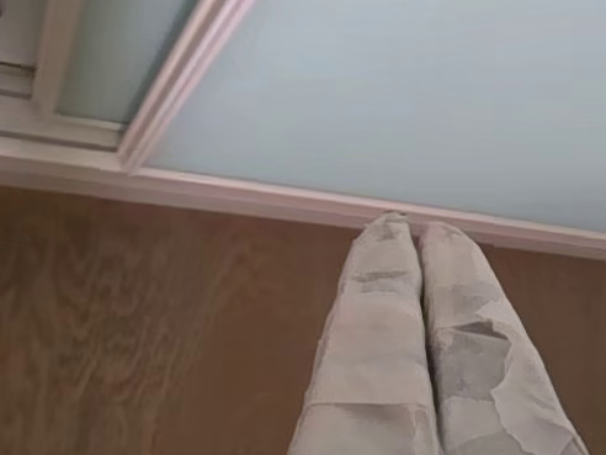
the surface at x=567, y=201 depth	0.882 meters
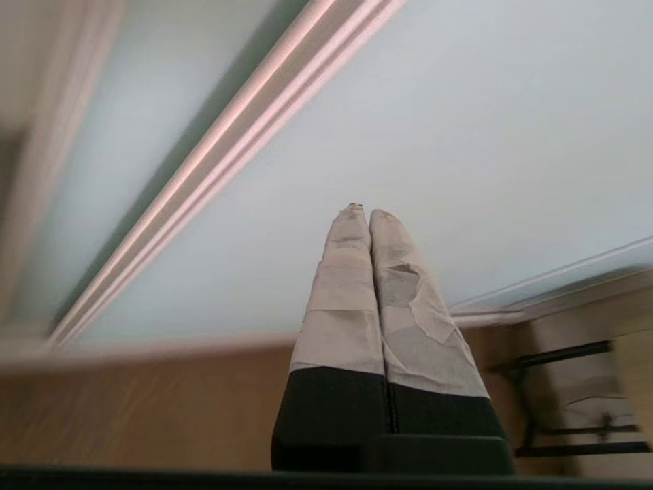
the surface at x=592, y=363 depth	1.541 meters
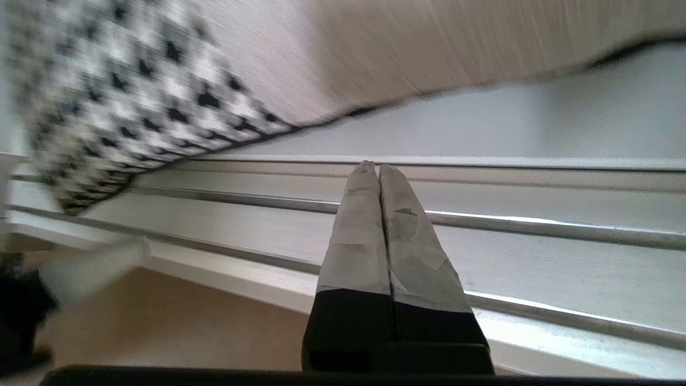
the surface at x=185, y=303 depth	0.416 meters
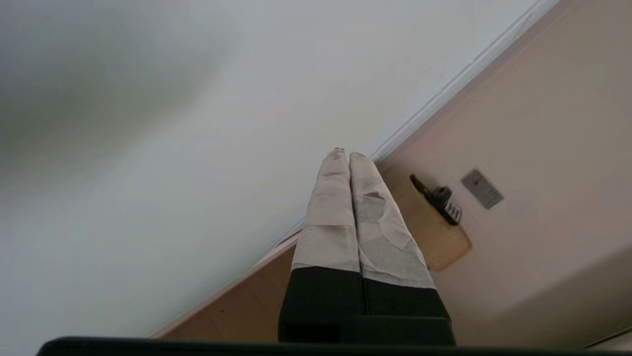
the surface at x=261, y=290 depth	1.164 meters
